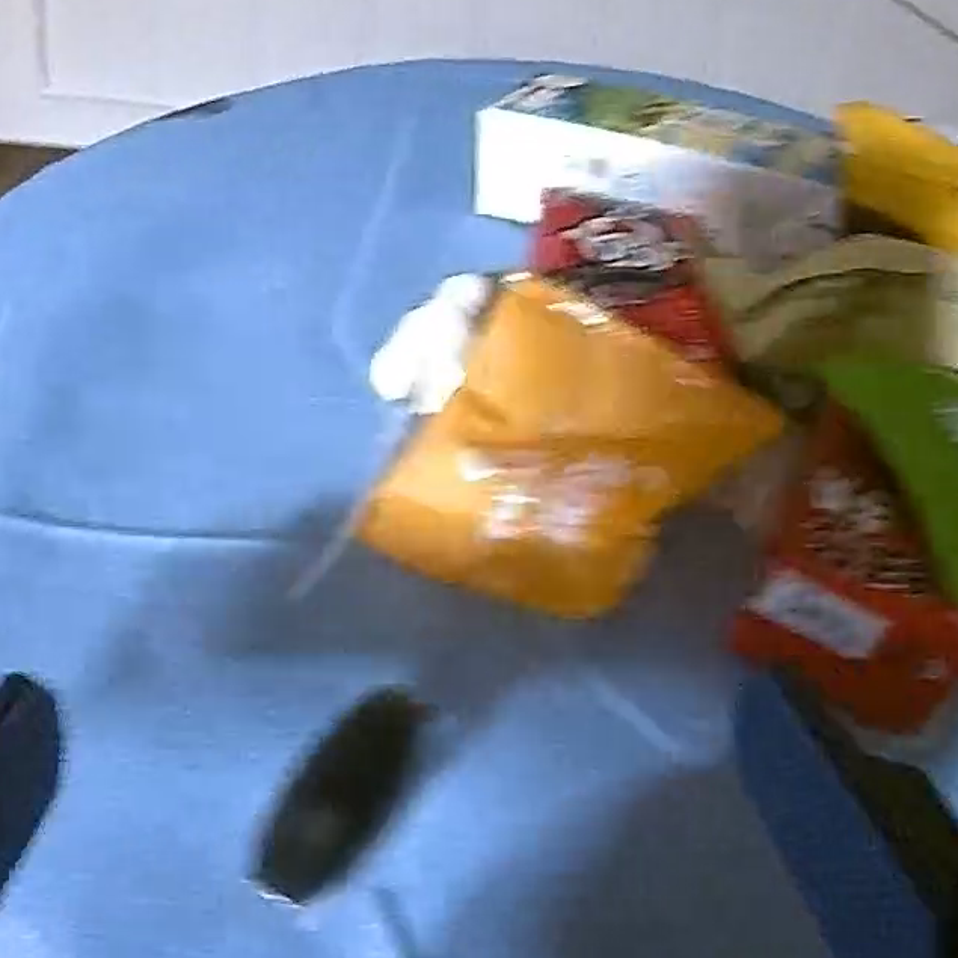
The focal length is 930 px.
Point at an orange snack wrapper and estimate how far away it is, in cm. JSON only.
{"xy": [583, 426], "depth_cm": 18.5}
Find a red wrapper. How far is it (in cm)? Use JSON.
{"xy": [851, 610], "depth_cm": 16.1}
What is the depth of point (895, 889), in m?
0.07
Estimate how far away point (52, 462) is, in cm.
19.6
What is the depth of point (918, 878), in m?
0.07
